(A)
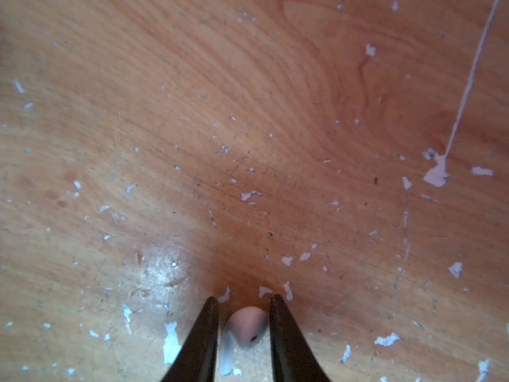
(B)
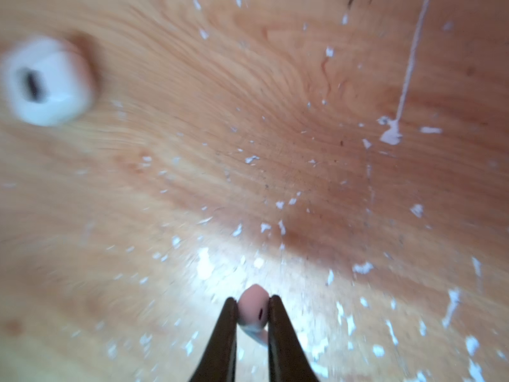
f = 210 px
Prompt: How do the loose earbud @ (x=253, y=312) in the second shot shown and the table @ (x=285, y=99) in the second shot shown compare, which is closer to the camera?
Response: Checking the loose earbud @ (x=253, y=312) in the second shot shown against the table @ (x=285, y=99) in the second shot shown, the one with less depth is the loose earbud.

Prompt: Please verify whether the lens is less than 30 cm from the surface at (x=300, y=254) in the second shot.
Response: yes

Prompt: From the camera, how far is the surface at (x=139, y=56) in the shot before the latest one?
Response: The estimated depth of the surface at (x=139, y=56) in the shot before the latest one from the camera is 8.3 cm.

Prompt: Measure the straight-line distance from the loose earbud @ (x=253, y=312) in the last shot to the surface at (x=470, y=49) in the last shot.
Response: The distance of the loose earbud @ (x=253, y=312) in the last shot from the surface at (x=470, y=49) in the last shot is about 17.0 cm.

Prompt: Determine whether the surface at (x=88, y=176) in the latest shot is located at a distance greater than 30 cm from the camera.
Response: no

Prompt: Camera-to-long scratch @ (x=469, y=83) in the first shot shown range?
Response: The long scratch @ (x=469, y=83) in the first shot shown has a depth from the camera of 9.5 cm.

